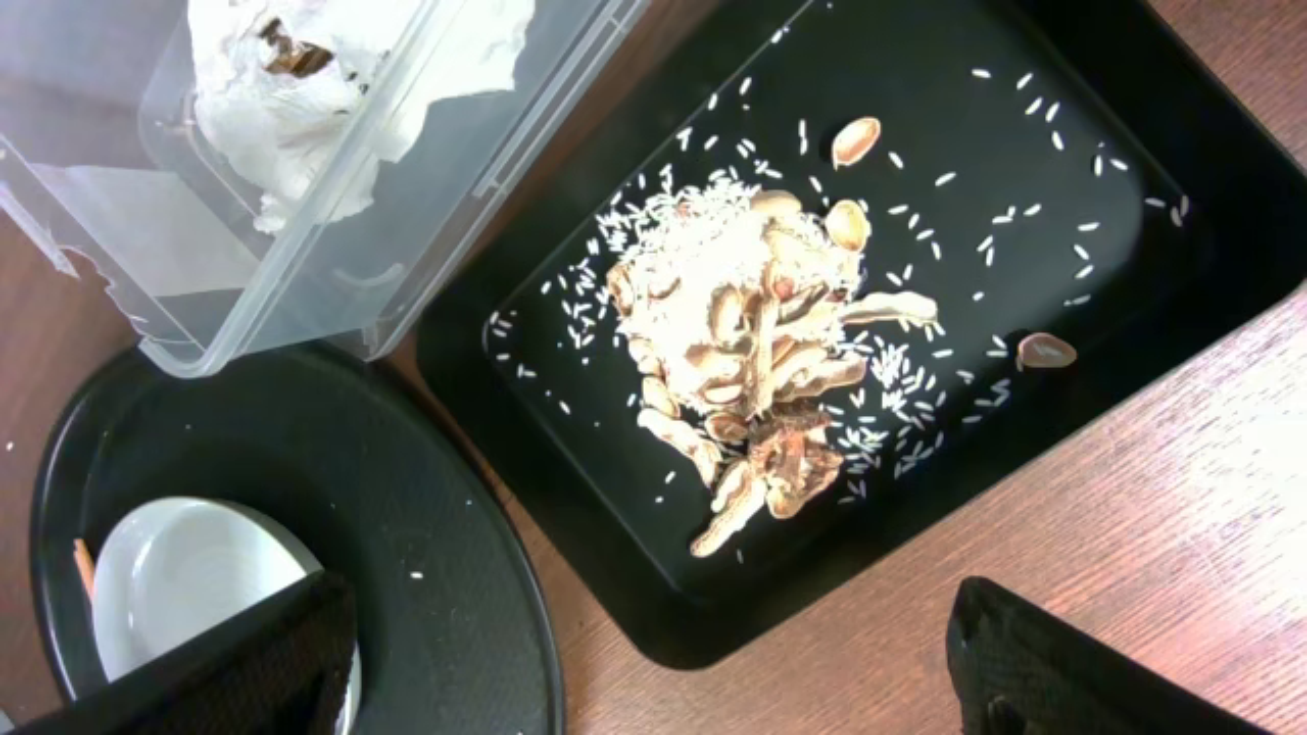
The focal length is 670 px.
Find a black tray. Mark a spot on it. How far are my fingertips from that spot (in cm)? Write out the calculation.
Where the fingertips would meet: pixel (646, 610), depth ~ 9.5 cm
Black tray: pixel (883, 60), depth ~ 24.6 cm
Ahead = object depth - fingertip depth = 24.6 - 9.5 = 15.1 cm
Right of the fingertips ~ 8.8 cm
Down from the fingertips ~ -14.9 cm
Distance = sqrt(ahead**2 + right**2 + down**2) = sqrt(15.1**2 + 8.8**2 + (-14.9)**2) = 23.0 cm
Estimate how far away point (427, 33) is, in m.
0.203
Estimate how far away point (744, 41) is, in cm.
25.4
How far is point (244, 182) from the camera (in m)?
0.322
